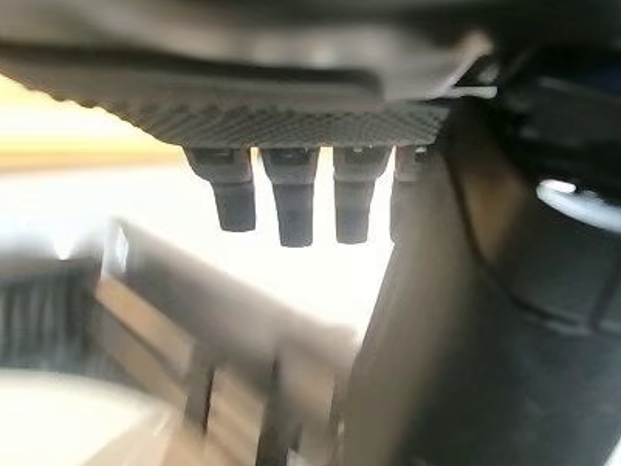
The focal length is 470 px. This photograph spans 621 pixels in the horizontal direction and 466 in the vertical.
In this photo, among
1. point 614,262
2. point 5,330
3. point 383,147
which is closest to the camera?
point 614,262

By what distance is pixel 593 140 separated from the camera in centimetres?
5.2

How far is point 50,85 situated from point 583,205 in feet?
0.213

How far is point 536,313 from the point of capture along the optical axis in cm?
4.6

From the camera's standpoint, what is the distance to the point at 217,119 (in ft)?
0.250

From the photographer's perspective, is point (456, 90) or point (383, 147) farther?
point (383, 147)

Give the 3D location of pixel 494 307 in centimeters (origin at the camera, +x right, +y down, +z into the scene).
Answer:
(2.0, 0.8, 4.9)

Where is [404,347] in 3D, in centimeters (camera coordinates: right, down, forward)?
(1.2, 1.5, 5.9)

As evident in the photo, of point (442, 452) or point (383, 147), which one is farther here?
point (383, 147)

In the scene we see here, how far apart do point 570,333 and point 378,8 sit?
0.123 ft

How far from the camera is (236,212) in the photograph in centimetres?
15.0

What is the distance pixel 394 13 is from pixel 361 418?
5.4 centimetres

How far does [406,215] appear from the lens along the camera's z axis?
0.061 m

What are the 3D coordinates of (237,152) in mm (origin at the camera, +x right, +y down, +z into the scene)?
(-18, -20, 122)

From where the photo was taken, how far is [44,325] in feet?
0.986

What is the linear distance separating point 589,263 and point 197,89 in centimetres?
4.9

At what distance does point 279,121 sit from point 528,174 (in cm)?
4.1

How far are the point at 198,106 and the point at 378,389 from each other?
47mm

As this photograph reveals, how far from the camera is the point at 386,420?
0.062 meters

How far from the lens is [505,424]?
0.170ft

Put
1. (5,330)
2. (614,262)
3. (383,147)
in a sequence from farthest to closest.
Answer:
(5,330) > (383,147) > (614,262)

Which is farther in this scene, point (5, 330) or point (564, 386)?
point (5, 330)

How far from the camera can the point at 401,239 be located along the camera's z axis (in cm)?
6.1
